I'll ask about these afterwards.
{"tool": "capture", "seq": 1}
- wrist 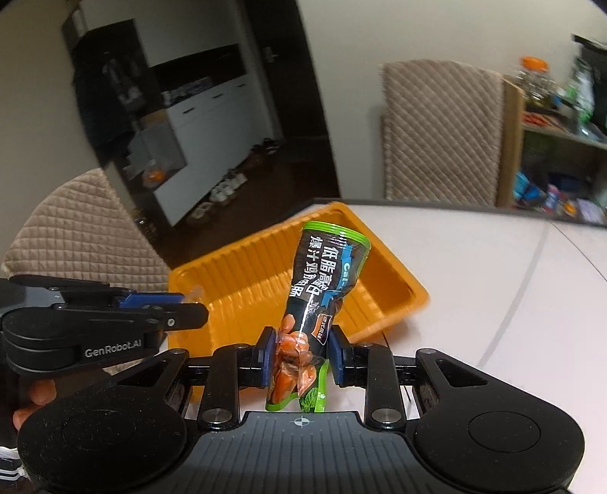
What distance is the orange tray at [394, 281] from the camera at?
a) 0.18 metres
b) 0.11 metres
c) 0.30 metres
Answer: c)
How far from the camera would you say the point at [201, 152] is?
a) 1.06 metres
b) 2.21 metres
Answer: b)
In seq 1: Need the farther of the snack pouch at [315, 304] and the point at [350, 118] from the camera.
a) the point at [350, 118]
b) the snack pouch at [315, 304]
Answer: a)
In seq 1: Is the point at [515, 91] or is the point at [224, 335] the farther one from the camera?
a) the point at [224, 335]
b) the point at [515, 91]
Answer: b)
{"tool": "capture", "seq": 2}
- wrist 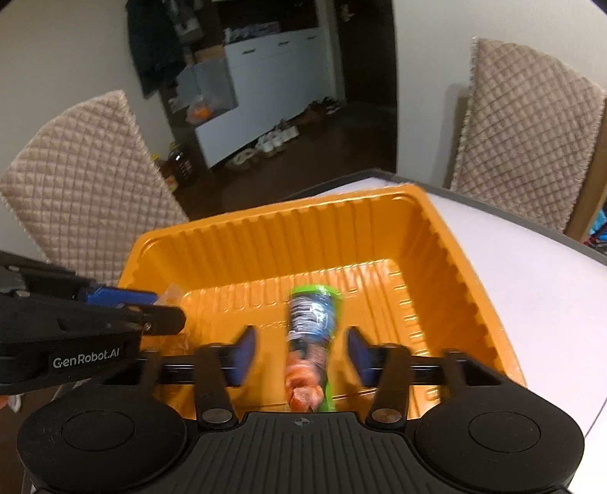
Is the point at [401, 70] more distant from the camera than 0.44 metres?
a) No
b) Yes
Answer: b)
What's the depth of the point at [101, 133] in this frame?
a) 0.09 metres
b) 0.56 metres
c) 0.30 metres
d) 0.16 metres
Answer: b)
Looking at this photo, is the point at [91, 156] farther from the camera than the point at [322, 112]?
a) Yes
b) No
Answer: b)
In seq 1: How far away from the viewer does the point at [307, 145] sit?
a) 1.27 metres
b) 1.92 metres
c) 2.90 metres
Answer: c)
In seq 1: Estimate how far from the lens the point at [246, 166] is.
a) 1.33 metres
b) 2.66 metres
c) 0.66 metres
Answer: b)
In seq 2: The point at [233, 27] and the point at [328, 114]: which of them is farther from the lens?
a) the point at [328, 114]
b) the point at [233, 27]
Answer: a)
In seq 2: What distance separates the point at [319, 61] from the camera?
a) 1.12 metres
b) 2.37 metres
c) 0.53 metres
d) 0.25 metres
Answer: b)
